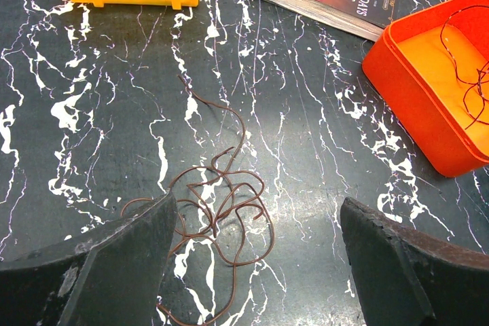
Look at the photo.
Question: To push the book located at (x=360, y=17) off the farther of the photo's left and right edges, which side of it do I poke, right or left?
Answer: right

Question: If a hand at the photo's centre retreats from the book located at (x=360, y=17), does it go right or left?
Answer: left

